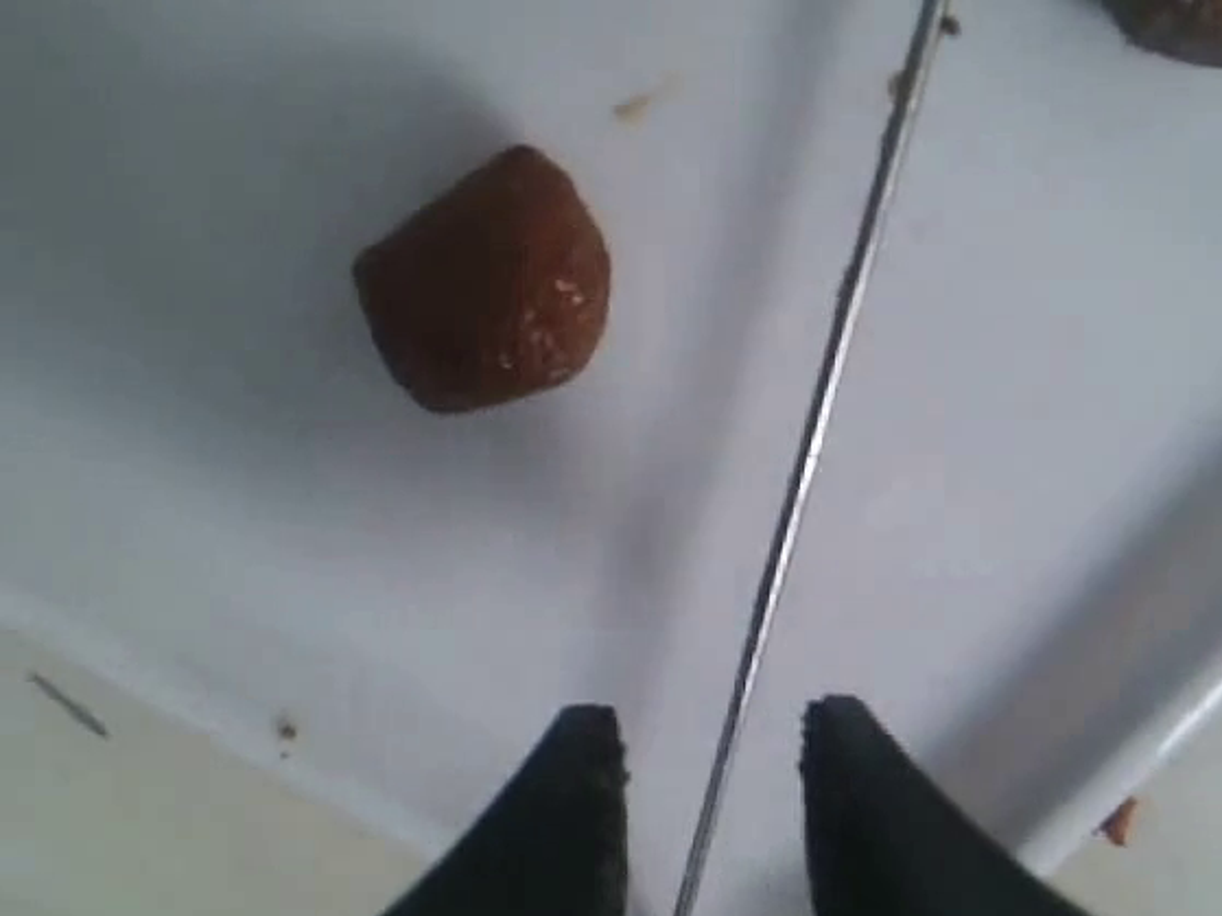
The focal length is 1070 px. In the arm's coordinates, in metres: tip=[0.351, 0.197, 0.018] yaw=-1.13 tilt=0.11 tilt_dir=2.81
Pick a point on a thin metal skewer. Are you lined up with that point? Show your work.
Thin metal skewer: pixel (925, 38)
Spot straight below the gripper: (719, 659)
Gap right in the image ≈ 0.018 m
Gap up in the image ≈ 0.076 m
Image right, in the arm's axes = (cos(yaw), sin(yaw)) = (cos(-1.13), sin(-1.13)) = (0.427, -0.904)
Image up, in the arm's axes = (-sin(yaw), cos(yaw)) = (0.904, 0.427)
Move = gap right × image right + gap up × image up = 0.018 × (0.427, -0.904) + 0.076 × (0.904, 0.427) = (0.076, 0.016) m
Target = tip + move = (0.351, 0.197) + (0.076, 0.016) = (0.427, 0.213) m
Distance to move = √(0.076² + 0.016²) = 0.078 m
Lined up (within 0.02 m)? 0.078 ≥ 0.02, so no
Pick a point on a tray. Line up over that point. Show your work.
Tray: pixel (1115, 438)
Spot straight below the gripper: (719, 659)
Gap right in the image ≈ 0.045 m
Gap up in the image ≈ 0.033 m
Image right, in the arm's axes = (cos(yaw), sin(yaw)) = (cos(-1.13), sin(-1.13)) = (0.427, -0.904)
Image up, in the arm's axes = (-sin(yaw), cos(yaw)) = (0.904, 0.427)
Move = gap right × image right + gap up × image up = 0.045 × (0.427, -0.904) + 0.033 × (0.904, 0.427) = (0.049, -0.027) m
Target = tip + move = (0.351, 0.197) + (0.049, -0.027) = (0.400, 0.170) m
Distance to move = √(0.049² + (-0.027)²) = 0.056 m
Lined up before the move (within 0.02 m)? 0.056 ≥ 0.02, so no
